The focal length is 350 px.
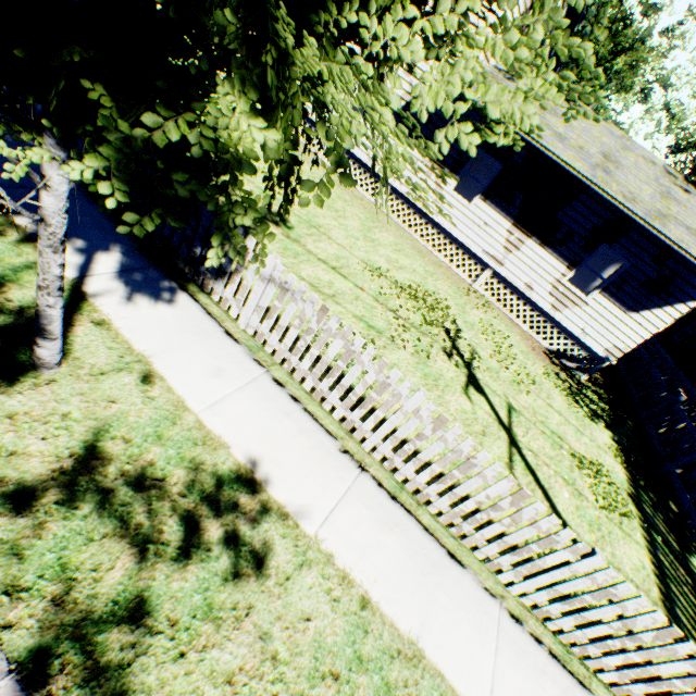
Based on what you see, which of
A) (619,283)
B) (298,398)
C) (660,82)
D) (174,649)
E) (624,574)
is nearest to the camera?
(174,649)

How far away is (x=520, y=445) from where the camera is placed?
23.2 feet

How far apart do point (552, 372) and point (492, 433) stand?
574 cm

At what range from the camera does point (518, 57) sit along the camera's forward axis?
1.08 metres

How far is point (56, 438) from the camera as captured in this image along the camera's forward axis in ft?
9.59

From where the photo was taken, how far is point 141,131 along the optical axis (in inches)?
51.4

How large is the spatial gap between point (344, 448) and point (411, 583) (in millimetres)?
1612

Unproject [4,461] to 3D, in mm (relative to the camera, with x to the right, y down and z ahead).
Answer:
(-2617, 867, 2654)

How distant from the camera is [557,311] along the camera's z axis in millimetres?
12086

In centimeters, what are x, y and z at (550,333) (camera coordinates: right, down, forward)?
(847, -61, 1453)

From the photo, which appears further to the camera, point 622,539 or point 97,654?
point 622,539

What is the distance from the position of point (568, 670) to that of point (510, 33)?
19.2ft

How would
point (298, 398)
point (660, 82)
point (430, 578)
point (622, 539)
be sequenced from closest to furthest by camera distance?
1. point (430, 578)
2. point (298, 398)
3. point (622, 539)
4. point (660, 82)

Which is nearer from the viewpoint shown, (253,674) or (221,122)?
(221,122)

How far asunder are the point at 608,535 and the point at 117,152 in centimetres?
880

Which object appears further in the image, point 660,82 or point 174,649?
point 660,82

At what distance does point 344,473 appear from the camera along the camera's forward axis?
421 cm

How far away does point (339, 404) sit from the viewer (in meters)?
4.72

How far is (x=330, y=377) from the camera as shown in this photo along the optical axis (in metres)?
4.61

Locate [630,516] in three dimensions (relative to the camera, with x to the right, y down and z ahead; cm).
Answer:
(594, 354, 733)

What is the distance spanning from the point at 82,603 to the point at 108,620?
0.70ft

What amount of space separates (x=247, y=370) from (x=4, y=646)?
2962 mm

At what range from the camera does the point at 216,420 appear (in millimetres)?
3818
